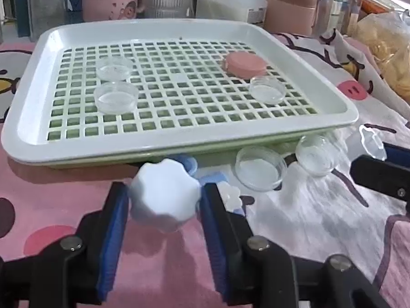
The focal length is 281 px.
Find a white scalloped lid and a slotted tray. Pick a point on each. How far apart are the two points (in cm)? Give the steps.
White scalloped lid: pixel (164, 196), depth: about 10.9 cm
Slotted tray: pixel (31, 101), depth: about 22.2 cm
Offset across the image: about 12.3 cm
Depth offset = 22.2 - 10.9 = 11.3 cm
Total distance = sqrt(offset across the image^2 + depth offset^2) = sqrt(12.3^2 + 11.3^2) = 16.7 cm
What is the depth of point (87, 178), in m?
0.19
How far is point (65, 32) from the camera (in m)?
0.35
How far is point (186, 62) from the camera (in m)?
0.34
